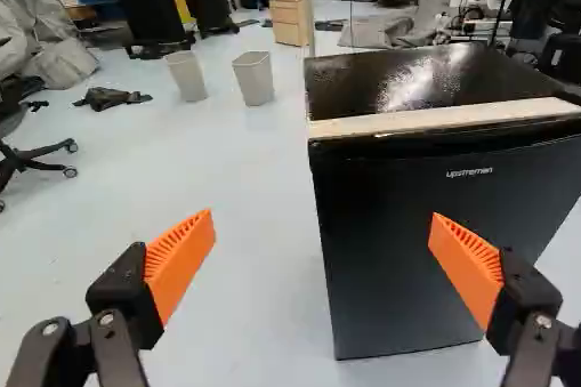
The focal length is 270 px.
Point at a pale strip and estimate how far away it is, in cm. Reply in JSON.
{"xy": [450, 117], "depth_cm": 41.4}
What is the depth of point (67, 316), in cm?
97.1
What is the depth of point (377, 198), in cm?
43.3
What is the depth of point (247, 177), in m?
1.550
